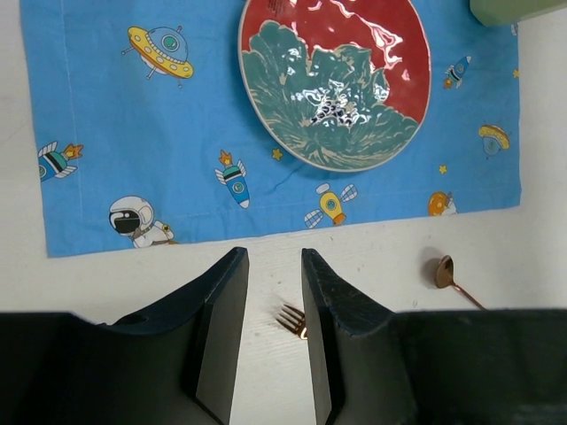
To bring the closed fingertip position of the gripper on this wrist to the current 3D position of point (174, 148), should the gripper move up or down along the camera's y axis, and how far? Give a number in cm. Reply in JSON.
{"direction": "up", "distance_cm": 7.8}

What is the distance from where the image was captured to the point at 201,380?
7.6 centimetres

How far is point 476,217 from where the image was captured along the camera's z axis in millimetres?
444

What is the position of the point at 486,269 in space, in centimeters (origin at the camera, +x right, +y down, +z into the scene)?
(26.7, 6.9, 45.6)

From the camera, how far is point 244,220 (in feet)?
1.106

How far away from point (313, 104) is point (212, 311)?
0.978ft

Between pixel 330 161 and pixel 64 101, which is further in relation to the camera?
pixel 330 161

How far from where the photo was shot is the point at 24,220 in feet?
0.900

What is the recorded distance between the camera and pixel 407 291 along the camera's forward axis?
0.411 meters

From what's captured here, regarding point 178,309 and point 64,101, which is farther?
point 64,101

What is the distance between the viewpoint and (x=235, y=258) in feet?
0.422

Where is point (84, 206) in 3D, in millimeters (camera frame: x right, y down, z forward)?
(-169, -9, 288)

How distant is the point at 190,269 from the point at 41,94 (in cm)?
18.8

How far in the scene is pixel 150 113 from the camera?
30.2 centimetres

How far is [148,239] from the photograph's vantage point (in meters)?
0.307

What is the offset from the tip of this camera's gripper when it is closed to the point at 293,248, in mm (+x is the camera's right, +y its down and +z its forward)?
(14, 15, 207)

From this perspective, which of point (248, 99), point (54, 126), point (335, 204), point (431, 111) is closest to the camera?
point (54, 126)

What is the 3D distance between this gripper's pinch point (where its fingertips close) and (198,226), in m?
0.188

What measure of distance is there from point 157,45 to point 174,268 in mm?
199

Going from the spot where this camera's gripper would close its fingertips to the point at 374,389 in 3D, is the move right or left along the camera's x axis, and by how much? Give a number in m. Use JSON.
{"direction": "right", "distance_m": 0.018}

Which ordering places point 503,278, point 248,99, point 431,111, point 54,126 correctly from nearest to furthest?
point 54,126 → point 248,99 → point 431,111 → point 503,278

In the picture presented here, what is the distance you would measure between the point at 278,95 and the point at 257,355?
258 millimetres

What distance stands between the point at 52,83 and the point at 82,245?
0.438ft

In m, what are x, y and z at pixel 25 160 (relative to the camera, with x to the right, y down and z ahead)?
(-0.208, -0.045, 0.273)

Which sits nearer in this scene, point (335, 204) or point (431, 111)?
point (335, 204)

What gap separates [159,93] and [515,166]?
45.3 cm

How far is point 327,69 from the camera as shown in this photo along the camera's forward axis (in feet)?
1.153
